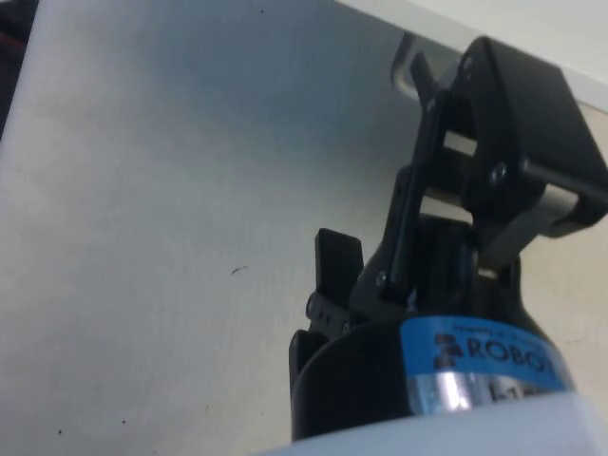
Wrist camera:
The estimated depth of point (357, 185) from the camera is 50 cm.
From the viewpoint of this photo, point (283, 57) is 50 cm away.
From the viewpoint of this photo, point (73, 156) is 51 cm away.
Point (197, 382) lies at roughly 52 cm from the camera.
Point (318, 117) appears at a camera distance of 50 cm.
